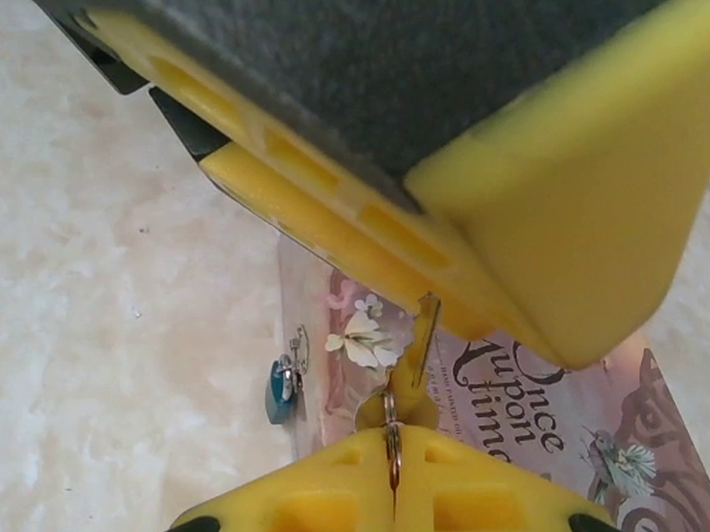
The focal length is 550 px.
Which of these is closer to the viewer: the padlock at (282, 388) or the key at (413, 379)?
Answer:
The key.
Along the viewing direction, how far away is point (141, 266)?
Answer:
About 32.7 cm.
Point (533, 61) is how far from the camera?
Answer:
About 3.5 cm.
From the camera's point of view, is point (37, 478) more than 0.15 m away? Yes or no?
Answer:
Yes.
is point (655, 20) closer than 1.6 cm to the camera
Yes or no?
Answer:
No.
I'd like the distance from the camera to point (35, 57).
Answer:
About 39.9 cm.
